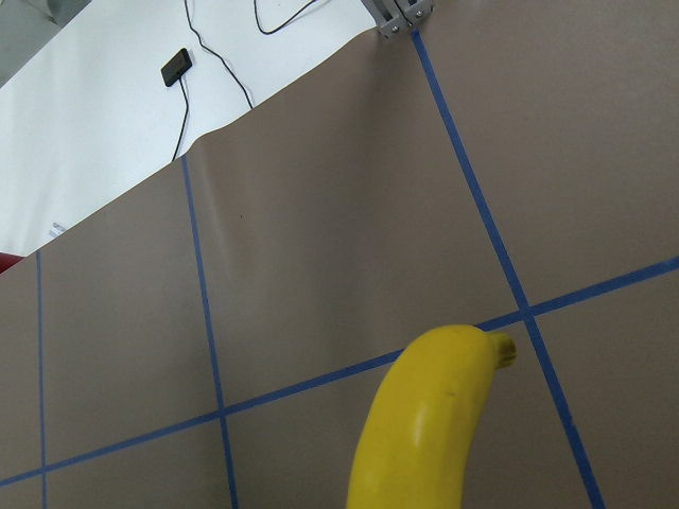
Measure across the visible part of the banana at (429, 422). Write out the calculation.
Physical size ≈ 3.2 cm
Edge pixels: (374, 402), (471, 438)
Apparent size = sqrt((471 - 374)^2 + (438 - 402)^2) = 103 px
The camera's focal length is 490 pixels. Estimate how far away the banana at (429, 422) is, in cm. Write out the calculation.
Depth = focal length * physical size / apparent size = 490 * 3.2 / 103 = 15.2 cm
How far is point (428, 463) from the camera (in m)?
0.128
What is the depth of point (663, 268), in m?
0.422
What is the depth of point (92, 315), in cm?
81.3
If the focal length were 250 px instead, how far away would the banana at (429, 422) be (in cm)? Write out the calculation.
Depth = focal length * physical size / apparent size = 250 * 3.2 / 103 = 7.8 cm
